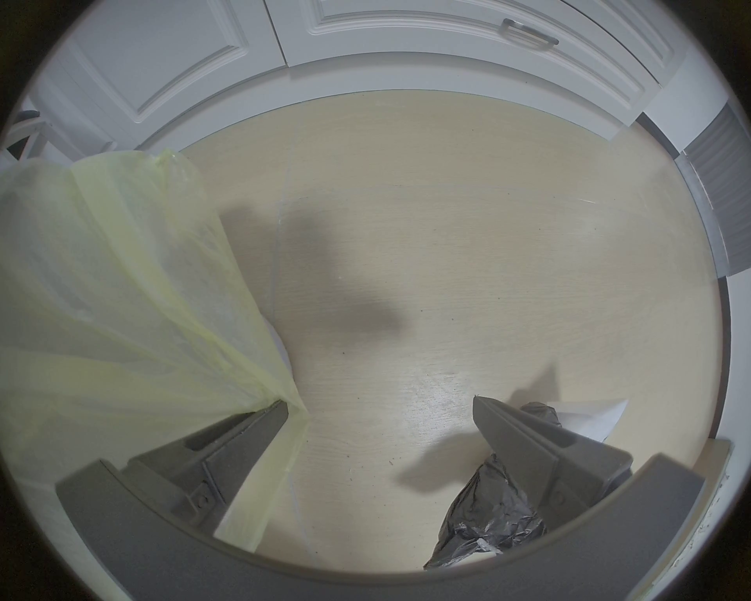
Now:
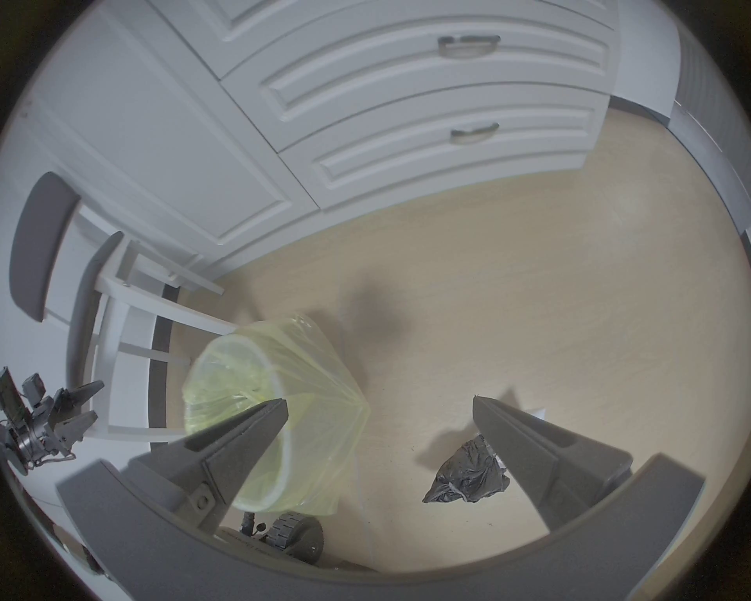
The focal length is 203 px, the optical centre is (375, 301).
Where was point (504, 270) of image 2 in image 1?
[546, 197]
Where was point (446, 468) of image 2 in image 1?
[474, 516]
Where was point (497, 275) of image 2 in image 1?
[539, 200]
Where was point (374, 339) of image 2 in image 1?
[337, 257]
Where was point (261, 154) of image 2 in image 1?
out of view
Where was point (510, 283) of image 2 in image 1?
[554, 215]
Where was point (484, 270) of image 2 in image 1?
[523, 189]
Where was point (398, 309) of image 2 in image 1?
[388, 212]
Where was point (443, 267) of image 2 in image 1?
[466, 168]
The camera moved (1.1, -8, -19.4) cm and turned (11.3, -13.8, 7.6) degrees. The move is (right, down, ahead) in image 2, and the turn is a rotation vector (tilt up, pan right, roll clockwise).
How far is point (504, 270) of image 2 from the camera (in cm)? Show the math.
Same point in image 1: (546, 197)
Lens distortion: too large to triangulate
Depth by eye ≈ 38.0 cm
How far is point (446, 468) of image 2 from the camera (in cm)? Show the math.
Same point in image 1: (474, 516)
Lens distortion: too large to triangulate
Depth by eye ≈ 23.9 cm
